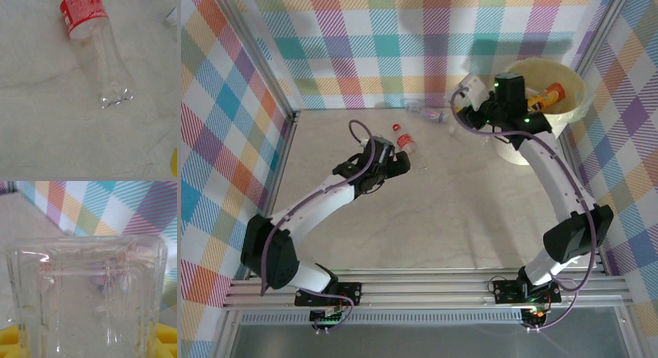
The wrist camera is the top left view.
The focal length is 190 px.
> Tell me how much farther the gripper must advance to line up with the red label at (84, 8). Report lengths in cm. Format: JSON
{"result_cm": 21.8}
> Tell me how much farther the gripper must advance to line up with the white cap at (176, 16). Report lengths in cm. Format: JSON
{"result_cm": 30.4}
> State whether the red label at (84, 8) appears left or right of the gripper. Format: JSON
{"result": "right"}
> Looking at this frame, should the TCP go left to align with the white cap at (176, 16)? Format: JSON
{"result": false}
